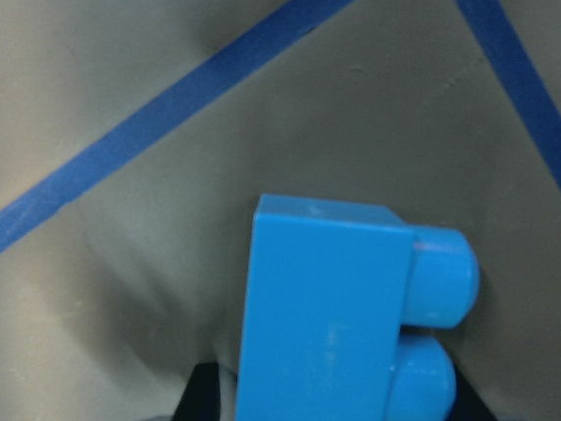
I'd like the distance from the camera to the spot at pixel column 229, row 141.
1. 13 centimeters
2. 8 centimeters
1
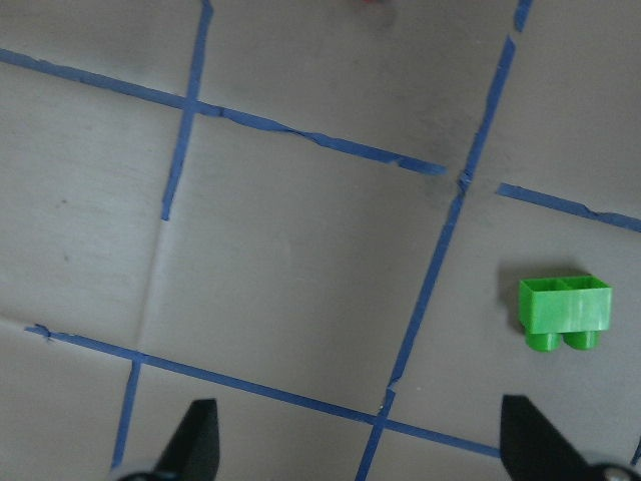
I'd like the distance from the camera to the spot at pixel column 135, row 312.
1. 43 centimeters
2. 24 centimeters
1
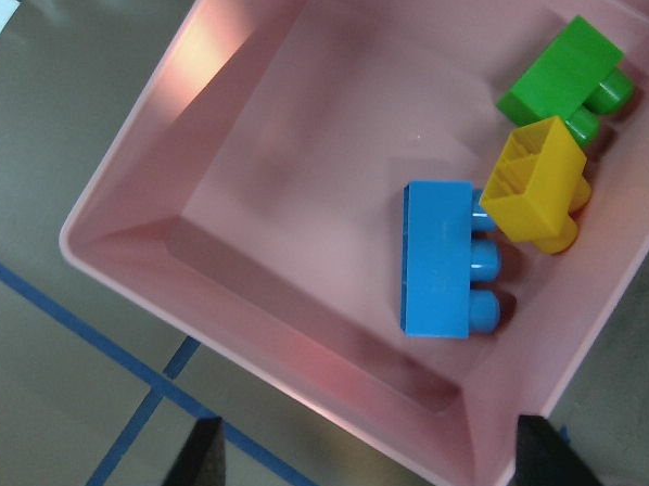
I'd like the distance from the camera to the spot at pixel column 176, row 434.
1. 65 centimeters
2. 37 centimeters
2
